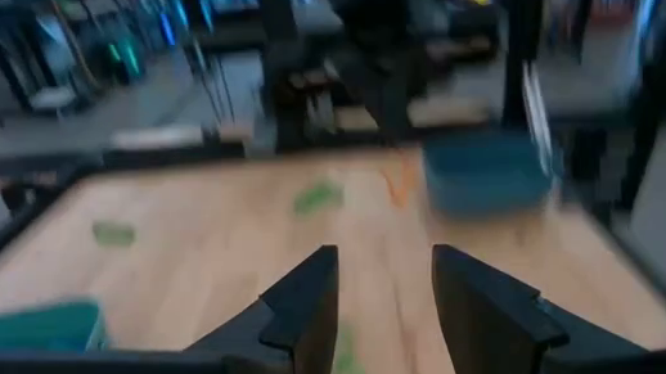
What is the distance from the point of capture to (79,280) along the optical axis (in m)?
0.473

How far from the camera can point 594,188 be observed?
691 mm

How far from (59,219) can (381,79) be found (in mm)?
519

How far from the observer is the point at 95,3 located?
4.013 m

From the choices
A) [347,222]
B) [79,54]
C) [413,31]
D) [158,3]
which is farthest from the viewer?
[158,3]

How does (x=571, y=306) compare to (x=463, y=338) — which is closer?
(x=463, y=338)

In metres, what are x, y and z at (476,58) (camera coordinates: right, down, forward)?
(0.121, -0.108, 0.347)

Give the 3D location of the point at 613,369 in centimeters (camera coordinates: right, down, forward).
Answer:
(3.0, 2.0, 4.3)

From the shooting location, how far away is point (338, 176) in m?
0.620

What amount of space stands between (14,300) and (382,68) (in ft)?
1.494

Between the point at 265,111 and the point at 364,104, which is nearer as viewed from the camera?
the point at 364,104

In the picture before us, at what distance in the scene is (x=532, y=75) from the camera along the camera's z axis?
60.8 centimetres

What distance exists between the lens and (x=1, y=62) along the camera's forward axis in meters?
3.732

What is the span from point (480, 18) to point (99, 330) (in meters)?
0.380

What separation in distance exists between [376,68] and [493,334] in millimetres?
292

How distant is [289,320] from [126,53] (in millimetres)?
4880

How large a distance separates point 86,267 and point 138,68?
445.8 centimetres

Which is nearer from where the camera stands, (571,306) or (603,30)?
(571,306)

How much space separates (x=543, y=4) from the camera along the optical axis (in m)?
0.565

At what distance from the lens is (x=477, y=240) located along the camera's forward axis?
0.454m

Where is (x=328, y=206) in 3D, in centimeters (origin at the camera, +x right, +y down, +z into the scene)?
(-0.5, 2.6, 55.1)

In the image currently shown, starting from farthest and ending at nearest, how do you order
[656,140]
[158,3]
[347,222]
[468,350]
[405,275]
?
[158,3], [656,140], [347,222], [405,275], [468,350]

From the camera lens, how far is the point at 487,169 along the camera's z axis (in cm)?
55.3
